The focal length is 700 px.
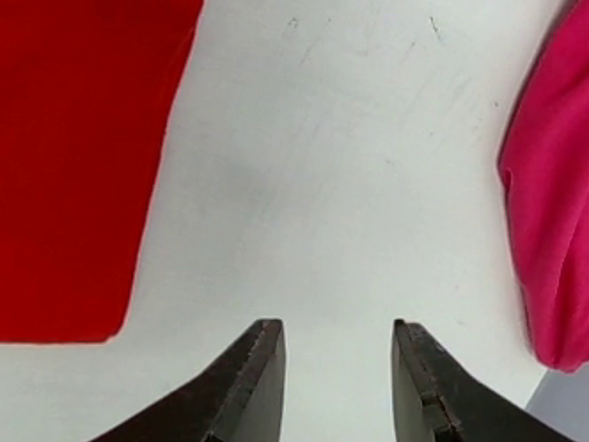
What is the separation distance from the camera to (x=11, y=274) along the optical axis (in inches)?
7.58

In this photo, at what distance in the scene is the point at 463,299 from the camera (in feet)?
0.994

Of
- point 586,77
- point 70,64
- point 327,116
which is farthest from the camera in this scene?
point 586,77

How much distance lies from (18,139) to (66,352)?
2.90 inches

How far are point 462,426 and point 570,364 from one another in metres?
0.277

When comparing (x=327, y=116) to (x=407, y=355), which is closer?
(x=407, y=355)

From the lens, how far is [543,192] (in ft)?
0.898

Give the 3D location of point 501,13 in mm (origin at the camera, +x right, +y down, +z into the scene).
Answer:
(73, -73, 243)

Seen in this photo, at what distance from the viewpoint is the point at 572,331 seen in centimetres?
31.4

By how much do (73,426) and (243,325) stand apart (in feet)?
0.213

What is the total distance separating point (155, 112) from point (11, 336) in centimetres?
7.5

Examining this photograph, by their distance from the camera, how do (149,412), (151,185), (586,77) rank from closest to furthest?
(149,412) < (151,185) < (586,77)

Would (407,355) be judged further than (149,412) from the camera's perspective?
Yes

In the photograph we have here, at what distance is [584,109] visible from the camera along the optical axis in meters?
0.254

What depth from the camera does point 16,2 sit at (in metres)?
0.157

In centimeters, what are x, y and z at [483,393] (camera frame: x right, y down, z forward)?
(2.7, 2.5, 9.8)

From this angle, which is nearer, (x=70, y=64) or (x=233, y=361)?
(x=233, y=361)

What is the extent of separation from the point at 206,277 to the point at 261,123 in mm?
54

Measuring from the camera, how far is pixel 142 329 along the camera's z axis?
0.228 metres

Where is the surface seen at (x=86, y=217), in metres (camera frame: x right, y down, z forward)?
(-0.058, -0.001, 0.197)

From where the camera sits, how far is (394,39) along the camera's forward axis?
0.227 m

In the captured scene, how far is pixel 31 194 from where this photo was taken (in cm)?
18.7

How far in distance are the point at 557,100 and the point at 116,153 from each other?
6.32 inches
